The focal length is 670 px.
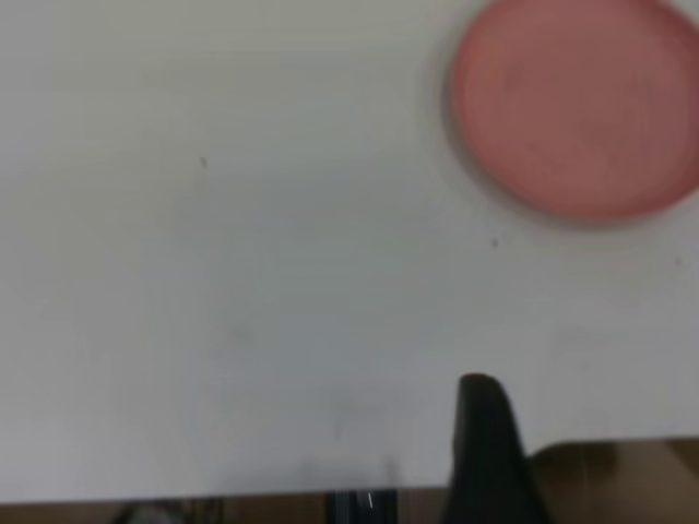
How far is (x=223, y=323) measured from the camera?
0.442 metres

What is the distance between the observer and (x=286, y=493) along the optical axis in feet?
1.361

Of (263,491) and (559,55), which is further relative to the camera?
(559,55)

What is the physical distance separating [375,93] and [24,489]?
0.351 m

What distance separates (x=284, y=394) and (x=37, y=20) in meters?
0.341

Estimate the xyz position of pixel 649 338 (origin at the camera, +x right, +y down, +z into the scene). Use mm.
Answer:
(192, 45, 443)

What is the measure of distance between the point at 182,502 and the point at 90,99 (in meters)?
0.290

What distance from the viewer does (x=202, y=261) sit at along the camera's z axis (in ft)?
1.491

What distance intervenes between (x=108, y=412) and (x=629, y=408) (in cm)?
33.0

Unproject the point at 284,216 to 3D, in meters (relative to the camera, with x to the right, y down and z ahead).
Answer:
(-0.050, -0.037, 0.465)

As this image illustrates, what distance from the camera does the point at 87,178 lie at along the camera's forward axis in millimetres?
471

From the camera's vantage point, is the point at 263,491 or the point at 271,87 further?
the point at 271,87

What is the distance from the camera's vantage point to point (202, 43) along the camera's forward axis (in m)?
0.505

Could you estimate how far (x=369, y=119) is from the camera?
48.8 centimetres

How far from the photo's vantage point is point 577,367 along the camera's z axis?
1.435 ft

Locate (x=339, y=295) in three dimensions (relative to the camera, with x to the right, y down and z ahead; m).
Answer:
(-0.012, 0.017, 0.449)

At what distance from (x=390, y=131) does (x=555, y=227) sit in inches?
5.32

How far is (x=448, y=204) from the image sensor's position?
1.539 ft

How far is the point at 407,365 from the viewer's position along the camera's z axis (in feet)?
1.432

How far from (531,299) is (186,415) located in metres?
0.237
